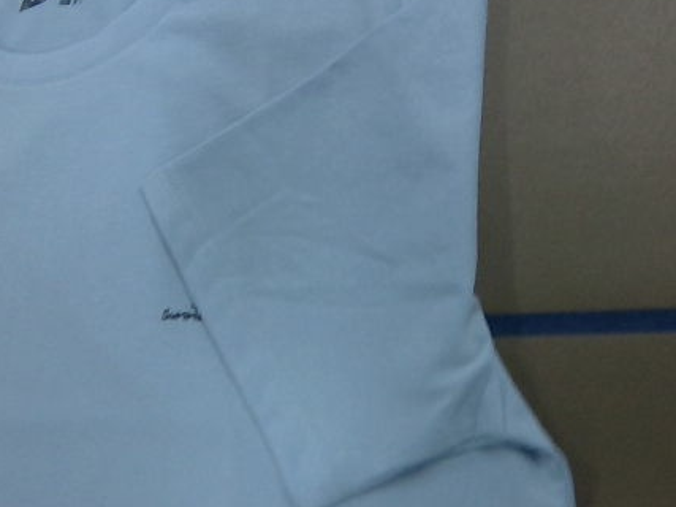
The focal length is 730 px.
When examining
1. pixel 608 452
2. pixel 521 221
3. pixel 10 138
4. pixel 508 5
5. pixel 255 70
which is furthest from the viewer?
pixel 10 138

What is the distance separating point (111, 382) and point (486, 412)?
0.175m

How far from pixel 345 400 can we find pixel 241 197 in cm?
11.0

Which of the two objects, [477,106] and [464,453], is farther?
[477,106]

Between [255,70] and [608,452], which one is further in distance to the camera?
[255,70]

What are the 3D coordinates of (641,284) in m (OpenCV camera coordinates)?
(0.130, 0.013, 0.307)

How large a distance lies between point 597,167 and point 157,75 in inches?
8.96

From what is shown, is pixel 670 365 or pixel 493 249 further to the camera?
pixel 493 249

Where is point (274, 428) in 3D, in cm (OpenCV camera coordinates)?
(-2.8, 7.7, 33.1)

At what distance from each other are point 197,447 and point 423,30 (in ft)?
0.733

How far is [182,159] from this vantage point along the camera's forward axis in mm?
371

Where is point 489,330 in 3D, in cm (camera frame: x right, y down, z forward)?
(6.6, 3.3, 31.9)

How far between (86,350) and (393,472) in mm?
158

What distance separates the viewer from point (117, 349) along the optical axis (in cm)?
35.7

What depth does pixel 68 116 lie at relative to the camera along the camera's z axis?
0.394 meters

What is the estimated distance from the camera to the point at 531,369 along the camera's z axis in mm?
311

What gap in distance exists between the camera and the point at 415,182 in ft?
1.114

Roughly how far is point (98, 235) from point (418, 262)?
0.163 m

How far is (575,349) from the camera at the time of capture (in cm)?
30.9

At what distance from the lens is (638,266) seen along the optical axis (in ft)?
1.013

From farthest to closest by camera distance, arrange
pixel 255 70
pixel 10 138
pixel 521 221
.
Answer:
pixel 10 138
pixel 255 70
pixel 521 221

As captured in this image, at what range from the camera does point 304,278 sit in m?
0.343

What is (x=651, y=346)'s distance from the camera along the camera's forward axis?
30.2 cm
